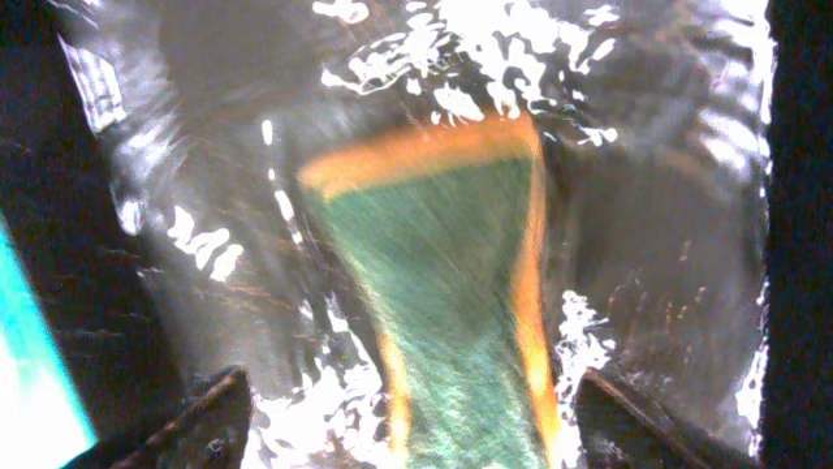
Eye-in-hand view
> Which direction, up or down in its own view, must the hand go to point right at the sponge?
Up
> if the hand moves 0.9 inches straight ahead, does it still fall short of the sponge
Yes
